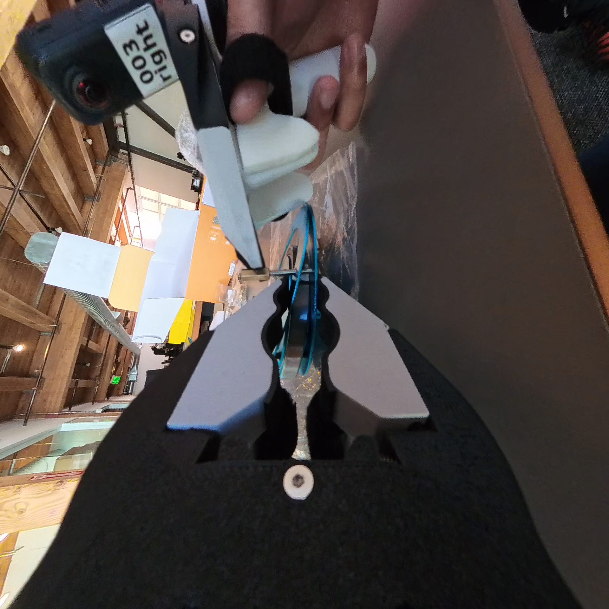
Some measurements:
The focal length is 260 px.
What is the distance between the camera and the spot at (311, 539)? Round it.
4 centimetres.
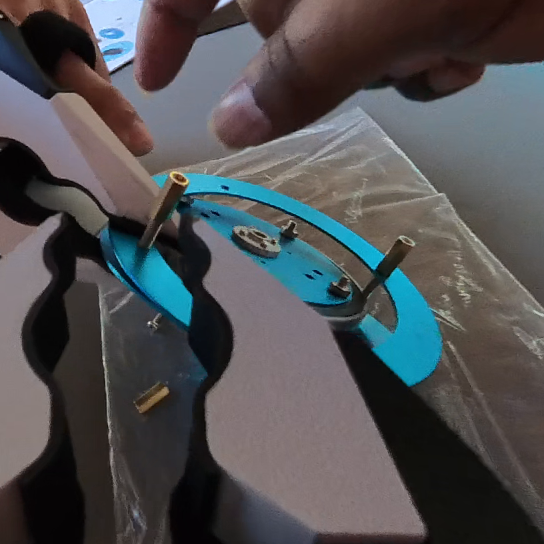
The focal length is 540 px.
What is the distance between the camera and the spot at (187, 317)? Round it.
15 centimetres.
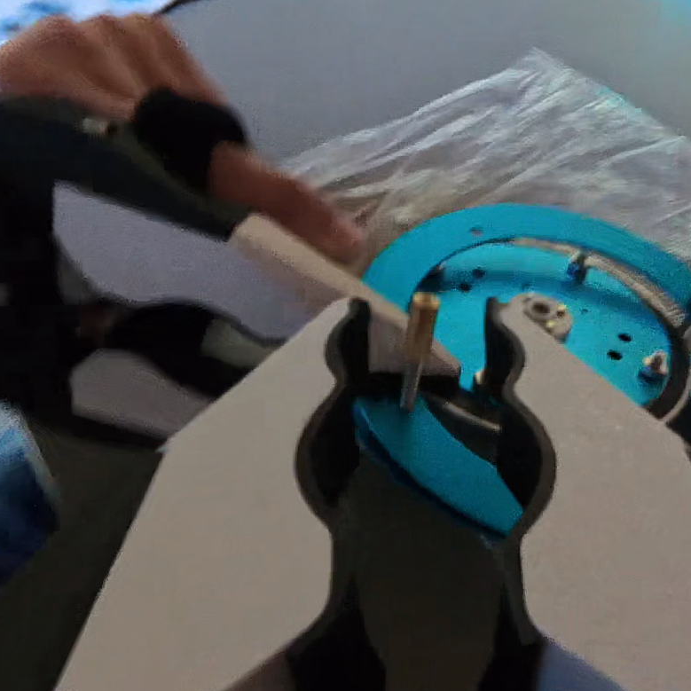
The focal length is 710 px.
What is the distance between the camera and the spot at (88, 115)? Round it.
17 centimetres.
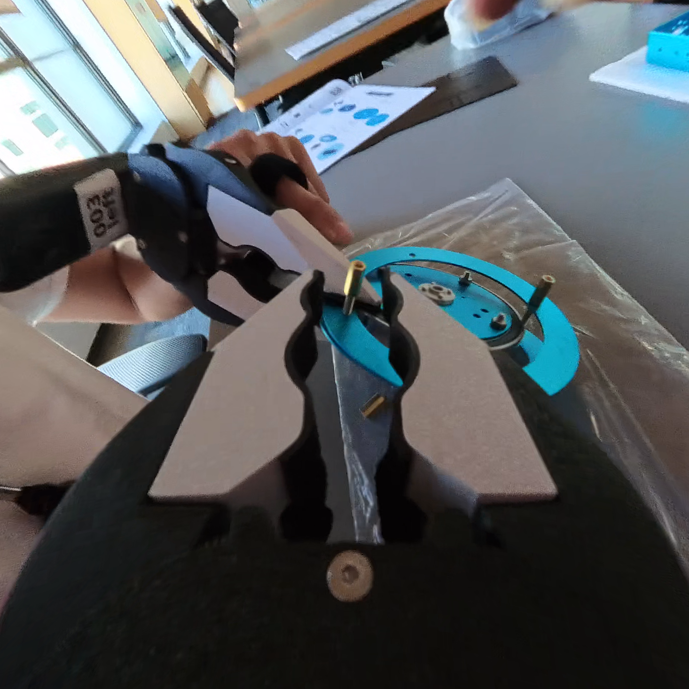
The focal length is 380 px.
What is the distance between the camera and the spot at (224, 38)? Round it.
212 centimetres.
